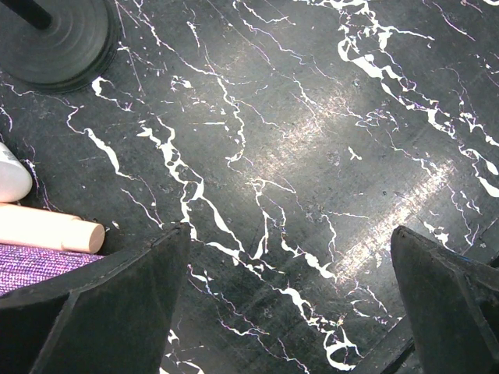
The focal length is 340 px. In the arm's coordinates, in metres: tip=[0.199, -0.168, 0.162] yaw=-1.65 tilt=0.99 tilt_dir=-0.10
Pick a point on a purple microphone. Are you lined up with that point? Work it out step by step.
Purple microphone: at (10, 265)
Where the gripper would land, going straight down: (286, 229)
Error right in the picture ≈ -0.203 m
Error up in the picture ≈ -0.026 m
Picture right, in the arm's axes = (cos(yaw), sin(yaw)) = (cos(-1.65), sin(-1.65)) = (-0.079, -0.997)
Picture up, in the arm's axes = (-sin(yaw), cos(yaw)) = (0.997, -0.079)
Move = error right * picture right + error up * picture up = -0.203 * (-0.079, -0.997) + (-0.026) * (0.997, -0.079) = (-0.010, 0.204) m
Target = tip + move = (0.199, -0.168) + (-0.010, 0.204) = (0.189, 0.036) m
Distance to move = sqrt((-0.010)^2 + 0.204^2) = 0.204 m
Lined up (within 0.02 m)? 0.204 >= 0.02, so no
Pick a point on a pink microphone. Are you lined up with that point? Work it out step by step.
Pink microphone: at (33, 226)
Where the gripper would land, going straight down: (286, 229)
Error right in the picture ≈ -0.202 m
Error up in the picture ≈ 0.002 m
Picture right, in the arm's axes = (cos(yaw), sin(yaw)) = (cos(-1.65), sin(-1.65)) = (-0.079, -0.997)
Picture up, in the arm's axes = (-sin(yaw), cos(yaw)) = (0.997, -0.079)
Move = error right * picture right + error up * picture up = -0.202 * (-0.079, -0.997) + 0.002 * (0.997, -0.079) = (0.018, 0.201) m
Target = tip + move = (0.199, -0.168) + (0.018, 0.201) = (0.217, 0.033) m
Distance to move = sqrt(0.018^2 + 0.201^2) = 0.202 m
Lined up (within 0.02 m)? 0.202 >= 0.02, so no
